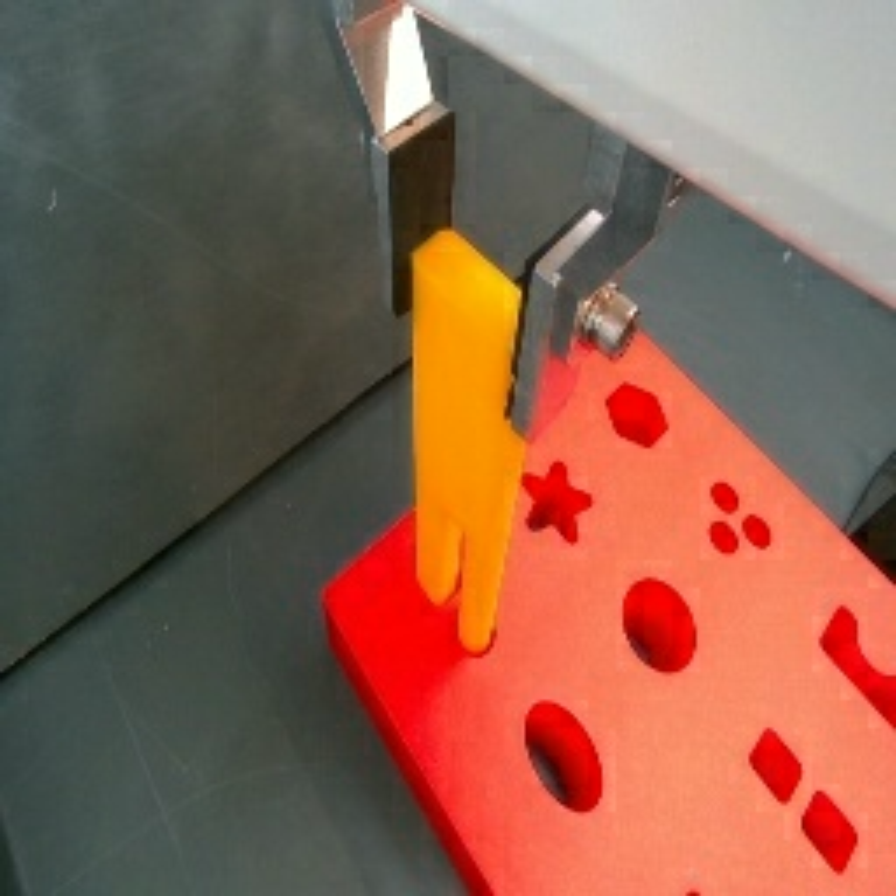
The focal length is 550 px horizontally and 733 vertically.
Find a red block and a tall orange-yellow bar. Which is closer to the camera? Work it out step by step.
Red block: pixel (645, 705), depth ≈ 24.5 cm
Tall orange-yellow bar: pixel (467, 460), depth ≈ 17.9 cm
Comparison: 17.9 < 24.5
Answer: tall orange-yellow bar
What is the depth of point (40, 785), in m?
0.254
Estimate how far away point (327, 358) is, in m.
0.345
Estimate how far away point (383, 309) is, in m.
0.364
